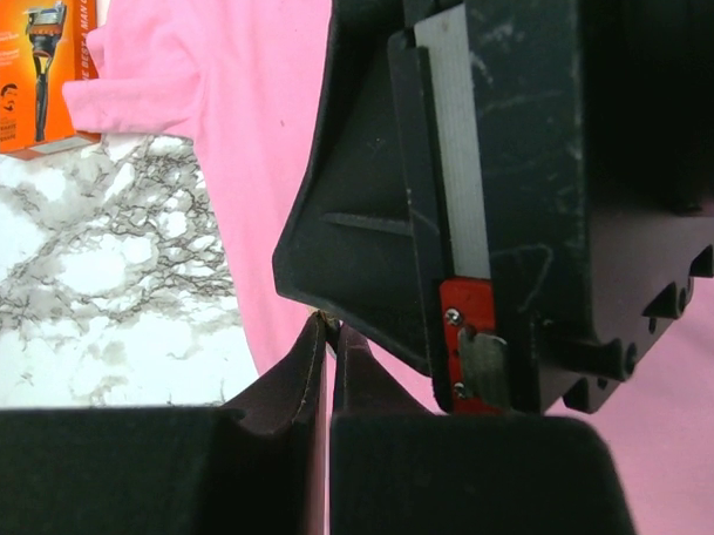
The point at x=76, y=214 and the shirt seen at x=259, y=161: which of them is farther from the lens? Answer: the point at x=76, y=214
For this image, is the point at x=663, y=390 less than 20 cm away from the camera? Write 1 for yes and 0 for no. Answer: 0
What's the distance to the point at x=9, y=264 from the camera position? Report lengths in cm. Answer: 44.3 cm
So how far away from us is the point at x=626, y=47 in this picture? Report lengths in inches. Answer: 1.6 in
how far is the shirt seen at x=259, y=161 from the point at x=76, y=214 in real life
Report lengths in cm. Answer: 19.6 cm
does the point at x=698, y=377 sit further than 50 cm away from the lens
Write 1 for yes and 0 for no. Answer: 0
